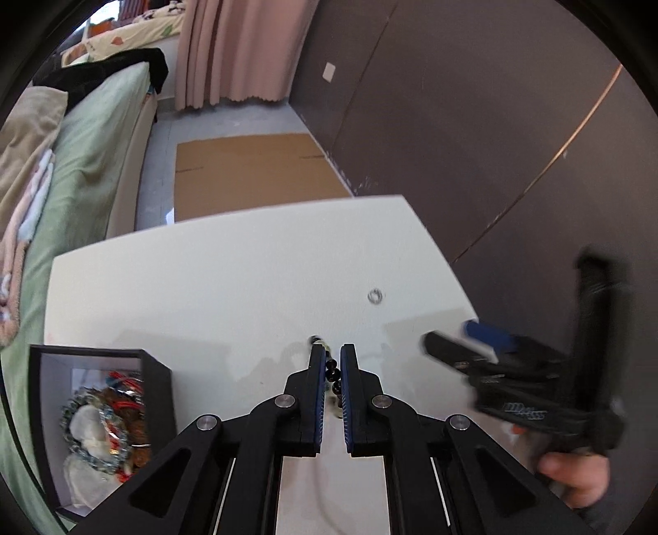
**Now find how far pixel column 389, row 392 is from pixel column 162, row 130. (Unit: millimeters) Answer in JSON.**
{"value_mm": 1472}

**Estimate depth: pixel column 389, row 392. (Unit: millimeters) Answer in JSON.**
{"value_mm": 192}

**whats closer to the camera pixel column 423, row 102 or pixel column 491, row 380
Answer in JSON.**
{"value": "pixel column 491, row 380"}

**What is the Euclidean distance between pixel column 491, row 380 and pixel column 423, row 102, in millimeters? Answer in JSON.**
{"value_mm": 767}

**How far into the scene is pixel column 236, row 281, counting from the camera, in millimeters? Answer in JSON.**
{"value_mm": 201}

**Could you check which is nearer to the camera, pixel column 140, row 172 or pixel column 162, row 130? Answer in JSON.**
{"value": "pixel column 140, row 172"}

